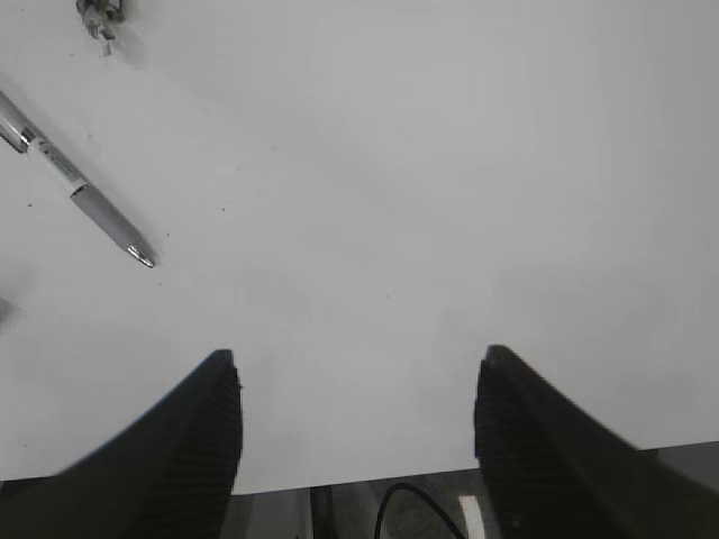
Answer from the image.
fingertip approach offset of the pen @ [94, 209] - 18 cm
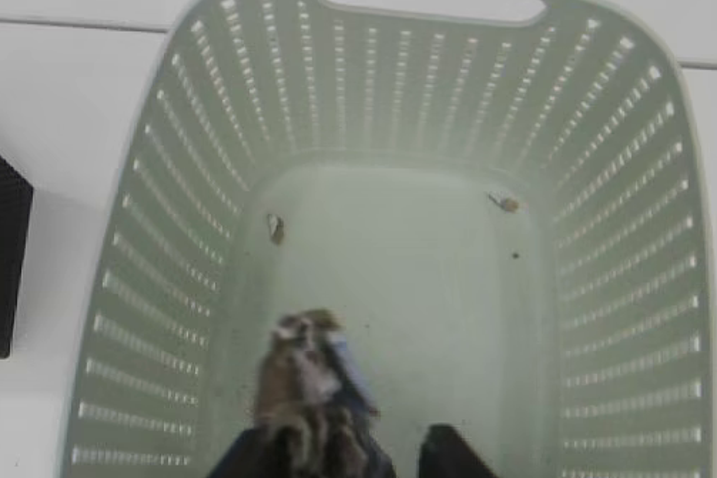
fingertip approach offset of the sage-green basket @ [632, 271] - 10 cm
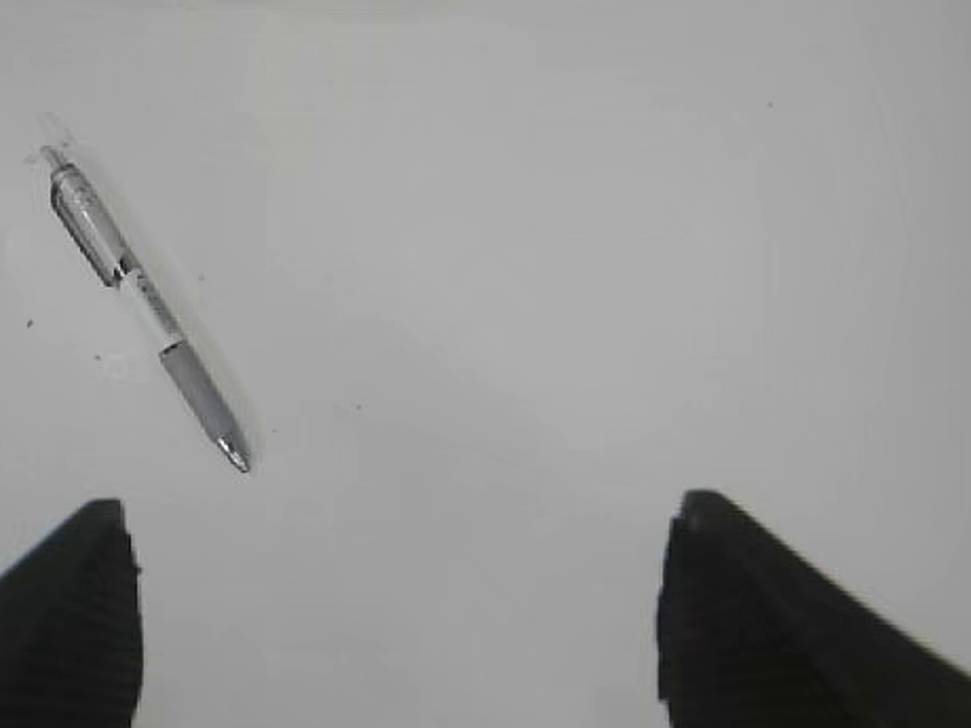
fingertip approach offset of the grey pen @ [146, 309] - 27 cm
